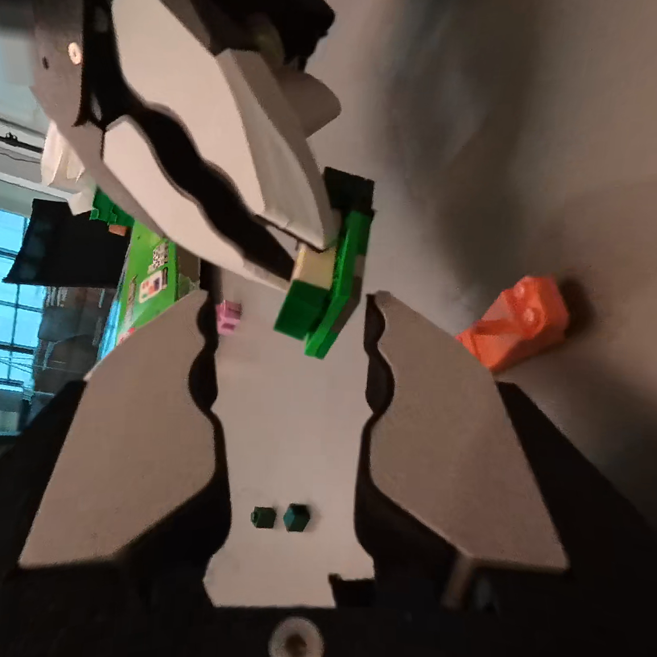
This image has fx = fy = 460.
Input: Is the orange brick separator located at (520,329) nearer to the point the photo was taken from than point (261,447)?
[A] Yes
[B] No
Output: A
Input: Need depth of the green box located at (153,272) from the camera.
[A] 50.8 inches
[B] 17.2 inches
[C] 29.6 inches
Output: B
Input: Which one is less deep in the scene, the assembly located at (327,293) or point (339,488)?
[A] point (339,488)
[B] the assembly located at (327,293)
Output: B
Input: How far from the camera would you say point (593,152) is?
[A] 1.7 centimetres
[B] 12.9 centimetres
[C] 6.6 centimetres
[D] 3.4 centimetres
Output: B
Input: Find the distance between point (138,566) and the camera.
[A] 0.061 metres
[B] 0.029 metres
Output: A
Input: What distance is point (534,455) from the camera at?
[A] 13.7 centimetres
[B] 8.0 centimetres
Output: B
